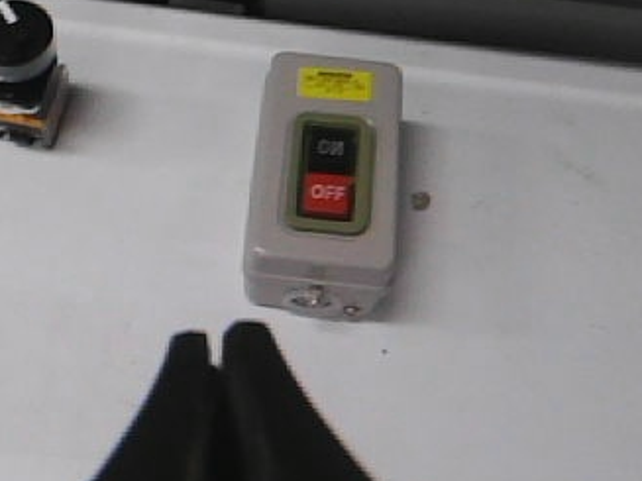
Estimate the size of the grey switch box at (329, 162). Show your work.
Actual size ≈ 10.9 cm
Edges: (314, 315), (340, 58)
Apparent size = √((340 − 314)² + (315 − 58)²) = 258 px
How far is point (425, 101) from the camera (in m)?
0.465
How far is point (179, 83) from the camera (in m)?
0.466
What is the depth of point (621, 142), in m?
0.455
